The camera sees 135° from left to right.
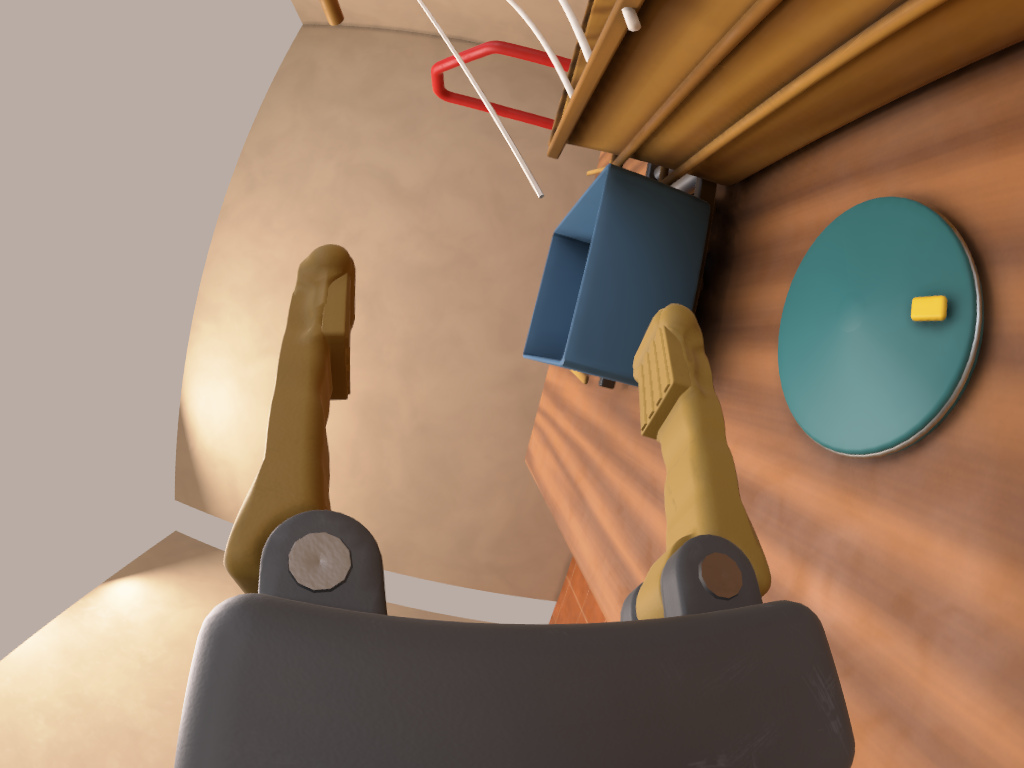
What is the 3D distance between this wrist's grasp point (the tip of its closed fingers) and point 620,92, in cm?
18.7

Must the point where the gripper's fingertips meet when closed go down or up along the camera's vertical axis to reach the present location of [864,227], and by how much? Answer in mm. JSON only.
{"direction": "up", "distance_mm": 54}

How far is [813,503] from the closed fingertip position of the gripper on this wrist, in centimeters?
18.3

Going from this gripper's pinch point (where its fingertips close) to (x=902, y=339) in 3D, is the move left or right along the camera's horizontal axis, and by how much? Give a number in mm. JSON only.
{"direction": "right", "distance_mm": 163}

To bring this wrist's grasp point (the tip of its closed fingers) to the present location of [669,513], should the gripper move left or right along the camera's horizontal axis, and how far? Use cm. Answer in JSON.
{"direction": "right", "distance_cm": 3.9}

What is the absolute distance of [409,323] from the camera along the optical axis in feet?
7.45

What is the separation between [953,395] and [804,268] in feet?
0.40

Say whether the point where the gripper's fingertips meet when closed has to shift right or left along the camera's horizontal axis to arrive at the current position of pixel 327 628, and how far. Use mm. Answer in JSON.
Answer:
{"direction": "left", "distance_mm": 17}

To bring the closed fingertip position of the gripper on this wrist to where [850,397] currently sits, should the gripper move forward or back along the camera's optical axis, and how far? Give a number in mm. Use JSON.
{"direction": "forward", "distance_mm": 21}

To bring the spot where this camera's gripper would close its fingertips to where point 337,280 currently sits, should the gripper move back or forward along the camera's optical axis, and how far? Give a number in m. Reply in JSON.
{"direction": "back", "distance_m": 0.027}

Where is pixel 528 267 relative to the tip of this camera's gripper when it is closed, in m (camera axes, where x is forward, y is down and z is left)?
(2.174, -0.610, -0.092)

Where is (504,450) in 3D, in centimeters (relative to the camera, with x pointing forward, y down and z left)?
(238.5, 36.7, 4.1)

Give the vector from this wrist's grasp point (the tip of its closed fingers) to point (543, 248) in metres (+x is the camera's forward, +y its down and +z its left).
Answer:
(2.172, -0.720, -0.175)

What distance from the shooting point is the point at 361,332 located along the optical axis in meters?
2.25

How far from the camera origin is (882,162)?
6.05 inches

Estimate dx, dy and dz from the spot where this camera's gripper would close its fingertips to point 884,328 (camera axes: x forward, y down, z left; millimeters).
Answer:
(4, -1, -162)

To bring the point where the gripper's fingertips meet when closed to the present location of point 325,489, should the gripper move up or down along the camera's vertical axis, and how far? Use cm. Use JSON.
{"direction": "down", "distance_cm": 4.2}

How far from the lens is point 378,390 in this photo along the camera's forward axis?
2.28 metres

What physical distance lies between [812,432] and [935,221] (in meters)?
0.12

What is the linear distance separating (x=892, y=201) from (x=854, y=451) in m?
0.12
